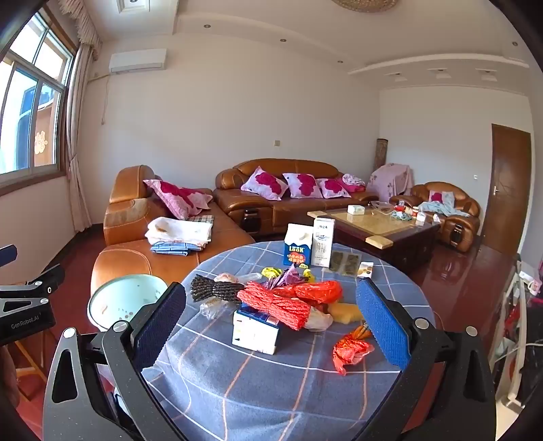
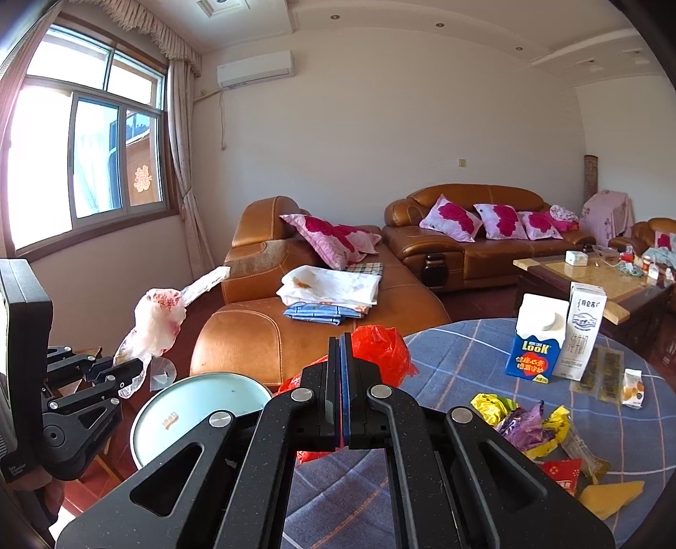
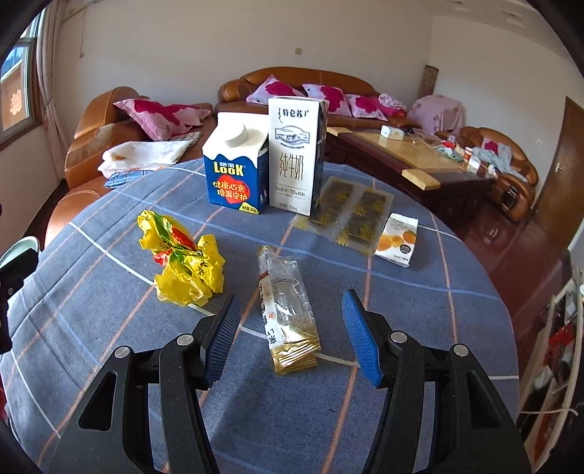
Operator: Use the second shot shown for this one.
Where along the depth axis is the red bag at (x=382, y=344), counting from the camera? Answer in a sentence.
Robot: The image puts the red bag at (x=382, y=344) at a depth of 0.5ft.
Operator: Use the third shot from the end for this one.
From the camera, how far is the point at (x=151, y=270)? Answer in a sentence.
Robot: Seen from the camera, the point at (x=151, y=270) lies at a depth of 3.0ft.
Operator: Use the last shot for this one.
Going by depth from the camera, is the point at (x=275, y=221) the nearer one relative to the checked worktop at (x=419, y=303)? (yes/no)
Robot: no
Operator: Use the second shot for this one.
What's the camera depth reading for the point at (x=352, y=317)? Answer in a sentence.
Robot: The estimated depth of the point at (x=352, y=317) from the camera is 3.0ft.
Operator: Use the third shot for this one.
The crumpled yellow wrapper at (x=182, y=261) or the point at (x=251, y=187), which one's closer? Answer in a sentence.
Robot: Out of the point at (x=251, y=187) and the crumpled yellow wrapper at (x=182, y=261), closest to the camera is the crumpled yellow wrapper at (x=182, y=261).
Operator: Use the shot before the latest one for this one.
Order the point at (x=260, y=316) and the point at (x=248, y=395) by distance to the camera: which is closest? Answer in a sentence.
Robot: Depth-wise, of the point at (x=260, y=316) and the point at (x=248, y=395), the nearer is the point at (x=248, y=395).
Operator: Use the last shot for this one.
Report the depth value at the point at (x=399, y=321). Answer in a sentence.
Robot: The point at (x=399, y=321) lies at roughly 0.5ft from the camera.
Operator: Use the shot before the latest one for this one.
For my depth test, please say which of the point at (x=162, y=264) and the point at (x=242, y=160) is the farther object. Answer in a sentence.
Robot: Looking at the point at (x=162, y=264) and the point at (x=242, y=160), the one further back is the point at (x=242, y=160).
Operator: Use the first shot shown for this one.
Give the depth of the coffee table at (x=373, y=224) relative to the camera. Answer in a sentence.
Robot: The coffee table at (x=373, y=224) appears at a camera distance of 5.0ft.
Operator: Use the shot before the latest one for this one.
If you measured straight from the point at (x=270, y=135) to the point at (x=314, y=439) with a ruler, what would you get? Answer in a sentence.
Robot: The distance separating the point at (x=270, y=135) and the point at (x=314, y=439) is roughly 9.2ft.
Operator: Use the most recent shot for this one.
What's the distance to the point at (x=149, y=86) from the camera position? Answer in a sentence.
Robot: As far as I can tell, the point at (x=149, y=86) is 5.4ft from the camera.
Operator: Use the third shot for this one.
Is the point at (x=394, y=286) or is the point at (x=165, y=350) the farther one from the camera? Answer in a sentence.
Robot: As for the point at (x=394, y=286) and the point at (x=165, y=350), the farther away is the point at (x=394, y=286).
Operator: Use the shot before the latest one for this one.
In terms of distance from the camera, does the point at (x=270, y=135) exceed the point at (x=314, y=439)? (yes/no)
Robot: yes
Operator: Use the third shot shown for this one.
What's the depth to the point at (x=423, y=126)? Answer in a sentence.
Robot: The distance between the camera and the point at (x=423, y=126) comes out to 8.6ft.
